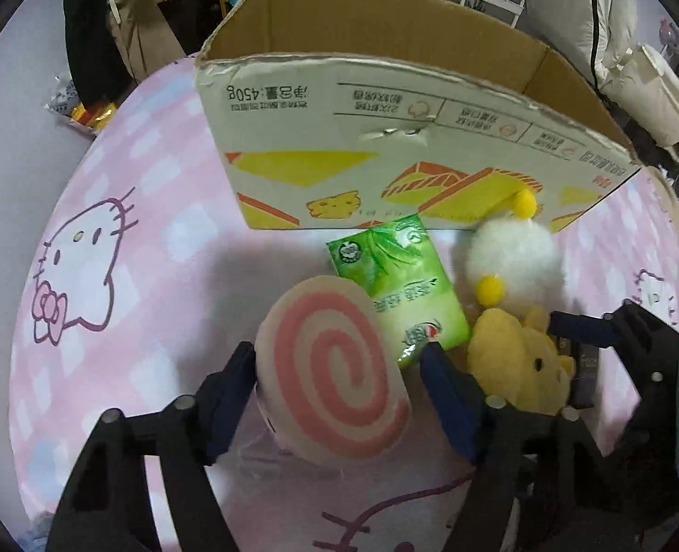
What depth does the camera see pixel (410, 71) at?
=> Somewhere near 6.5 cm.
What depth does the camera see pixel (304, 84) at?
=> Somewhere near 6.9 cm.
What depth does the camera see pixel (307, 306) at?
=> Somewhere near 10.1 cm.
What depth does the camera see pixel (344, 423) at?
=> Somewhere near 8.6 cm.
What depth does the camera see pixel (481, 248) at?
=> Somewhere near 13.6 cm.
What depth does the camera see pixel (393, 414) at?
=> Somewhere near 9.4 cm.
